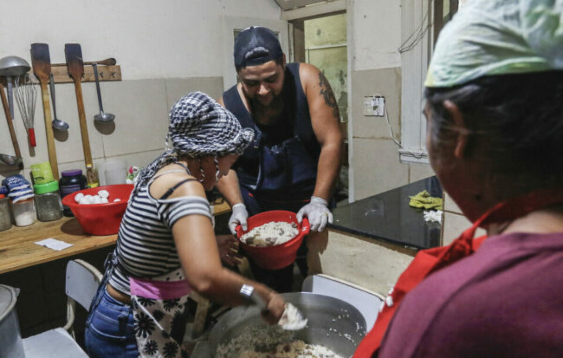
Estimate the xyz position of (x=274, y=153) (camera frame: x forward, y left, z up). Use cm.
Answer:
(197, 3, 12)

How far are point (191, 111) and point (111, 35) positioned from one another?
5.85ft

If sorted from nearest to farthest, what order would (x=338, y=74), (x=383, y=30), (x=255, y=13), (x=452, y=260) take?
1. (x=452, y=260)
2. (x=383, y=30)
3. (x=255, y=13)
4. (x=338, y=74)

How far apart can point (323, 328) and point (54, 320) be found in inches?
74.6

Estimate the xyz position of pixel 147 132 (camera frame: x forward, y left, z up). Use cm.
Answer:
(277, 90, 31)

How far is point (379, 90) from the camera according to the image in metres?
2.83

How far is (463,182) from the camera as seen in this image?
1.52 ft

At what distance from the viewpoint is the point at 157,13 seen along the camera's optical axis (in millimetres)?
2738

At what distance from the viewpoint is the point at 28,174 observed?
2307 millimetres

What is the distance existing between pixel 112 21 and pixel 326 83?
147 centimetres

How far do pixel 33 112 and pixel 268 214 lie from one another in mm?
1557

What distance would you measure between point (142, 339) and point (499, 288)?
1117 mm

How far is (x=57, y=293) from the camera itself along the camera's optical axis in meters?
2.42

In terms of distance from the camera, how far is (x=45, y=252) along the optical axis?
176 cm

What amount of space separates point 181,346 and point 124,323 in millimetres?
188

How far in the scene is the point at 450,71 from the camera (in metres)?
0.42

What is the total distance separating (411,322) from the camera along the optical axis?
41cm

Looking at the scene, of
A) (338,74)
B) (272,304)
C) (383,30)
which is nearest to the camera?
(272,304)

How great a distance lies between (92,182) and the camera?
2430 mm

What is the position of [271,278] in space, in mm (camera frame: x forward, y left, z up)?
(1670, 39, -404)

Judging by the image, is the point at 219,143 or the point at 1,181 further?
the point at 1,181

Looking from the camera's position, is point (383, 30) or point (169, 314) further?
point (383, 30)

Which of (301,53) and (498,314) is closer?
(498,314)
